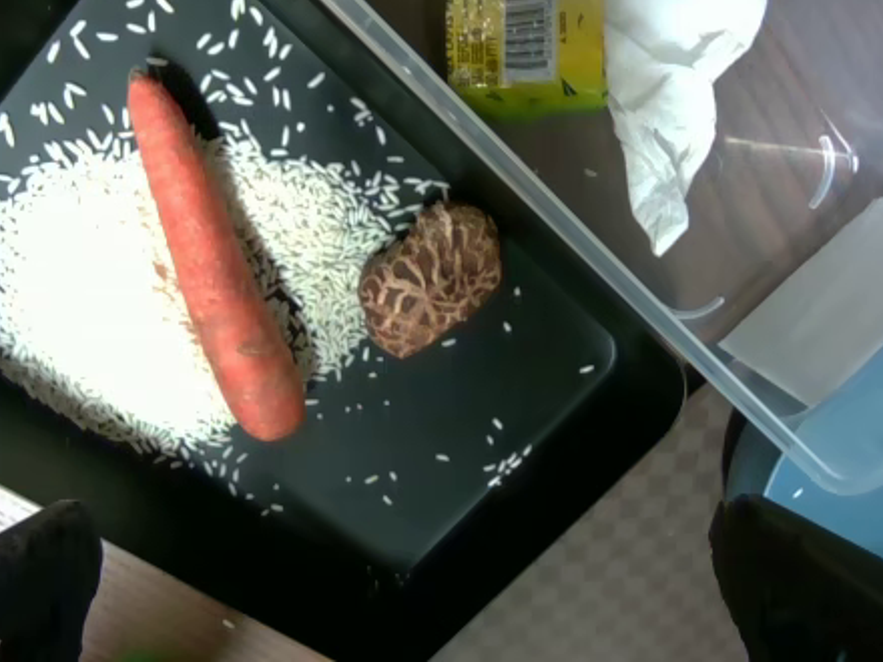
Work out how long the carrot is.
Options: 133 mm | 78 mm | 27 mm | 45 mm
133 mm
What's the actual width across the carrot, in mm?
23 mm.
Find the depth of the black tray.
Options: 76 mm | 308 mm | 38 mm | 153 mm
308 mm
